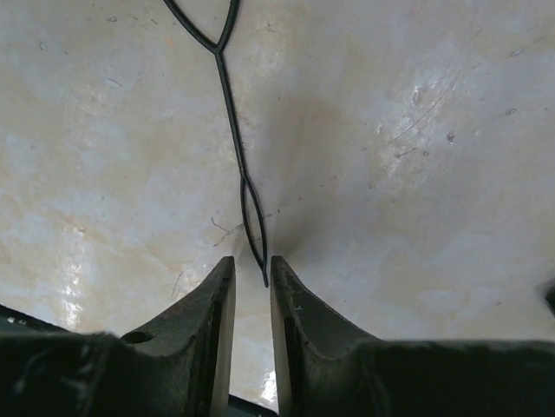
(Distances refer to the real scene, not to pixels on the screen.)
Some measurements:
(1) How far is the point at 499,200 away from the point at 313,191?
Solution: about 6.4 centimetres
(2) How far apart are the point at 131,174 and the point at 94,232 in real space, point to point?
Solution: about 3.5 centimetres
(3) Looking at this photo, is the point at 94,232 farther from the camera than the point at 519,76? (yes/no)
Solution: yes
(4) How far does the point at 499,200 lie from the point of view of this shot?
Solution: about 13.2 centimetres
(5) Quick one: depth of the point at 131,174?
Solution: about 14.5 centimetres
